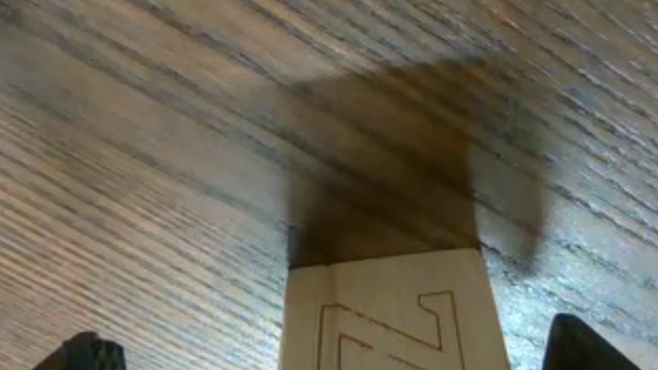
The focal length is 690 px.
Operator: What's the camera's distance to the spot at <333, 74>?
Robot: Approx. 8.6cm.
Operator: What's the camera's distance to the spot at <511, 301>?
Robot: Approx. 10.8cm.
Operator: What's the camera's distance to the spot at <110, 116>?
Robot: Approx. 9.1cm.
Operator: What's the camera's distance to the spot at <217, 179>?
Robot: Approx. 9.7cm.
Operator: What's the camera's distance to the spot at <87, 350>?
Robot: Approx. 8.6cm.
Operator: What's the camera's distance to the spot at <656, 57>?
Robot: Approx. 8.4cm.
